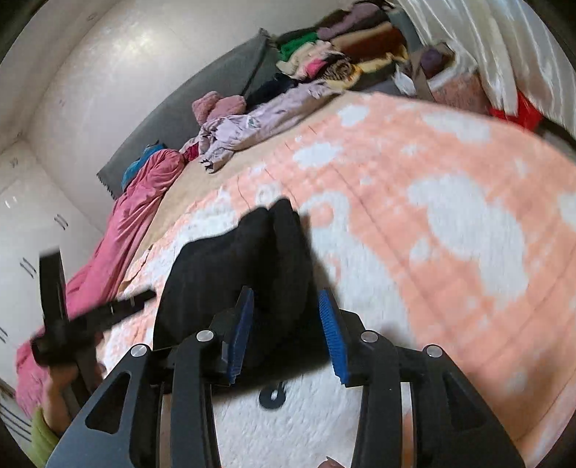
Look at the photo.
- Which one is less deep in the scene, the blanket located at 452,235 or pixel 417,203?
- the blanket located at 452,235
